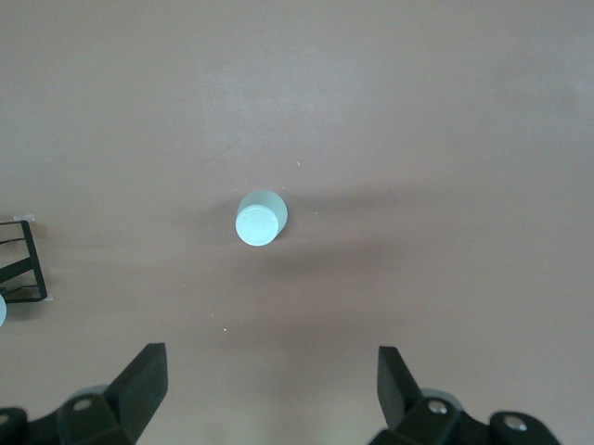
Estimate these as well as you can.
- Based on this photo, what's the distance between the rack @ column 23, row 264 and the spot at column 151, row 84, in inches? Number only. It may not be in the frame, in which case answer 'unknown'.
= 13.3
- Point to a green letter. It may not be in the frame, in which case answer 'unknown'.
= unknown
